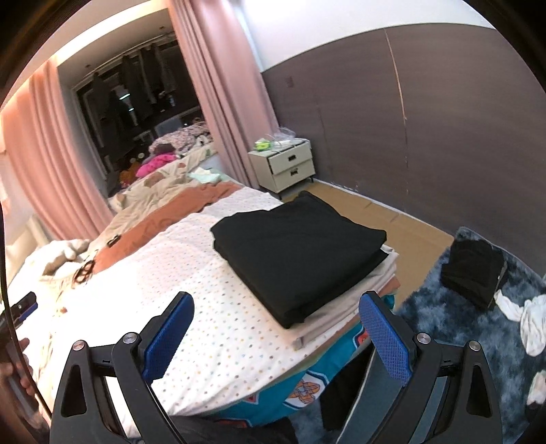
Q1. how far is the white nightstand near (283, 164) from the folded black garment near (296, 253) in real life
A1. 1.31 meters

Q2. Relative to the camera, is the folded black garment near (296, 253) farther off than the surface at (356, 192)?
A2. no

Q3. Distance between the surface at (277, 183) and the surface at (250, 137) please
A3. Close to 0.52 meters.

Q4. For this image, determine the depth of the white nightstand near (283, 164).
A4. It's 1.58 meters away.

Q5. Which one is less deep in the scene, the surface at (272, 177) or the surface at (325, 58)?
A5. The surface at (325, 58) is nearer the lens.

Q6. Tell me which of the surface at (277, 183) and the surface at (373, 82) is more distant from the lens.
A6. I think the surface at (277, 183).

